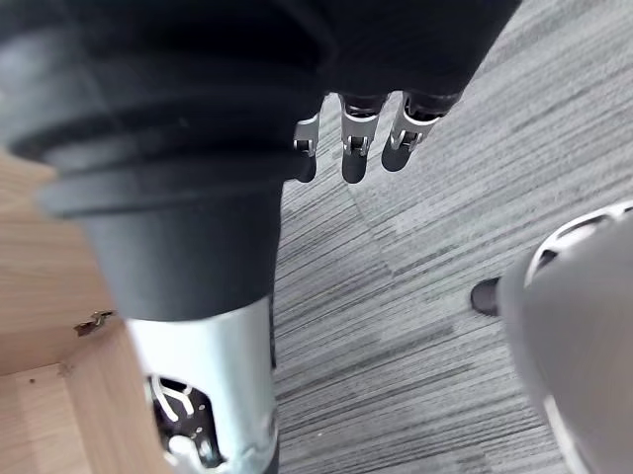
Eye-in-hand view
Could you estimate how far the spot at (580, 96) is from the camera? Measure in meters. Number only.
0.481

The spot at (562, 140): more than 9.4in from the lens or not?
yes

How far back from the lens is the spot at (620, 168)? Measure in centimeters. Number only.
45.7

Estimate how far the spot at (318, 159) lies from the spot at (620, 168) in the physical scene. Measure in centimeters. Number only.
52.2

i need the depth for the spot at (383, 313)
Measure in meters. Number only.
0.597

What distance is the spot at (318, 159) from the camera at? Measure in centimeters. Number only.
67.1

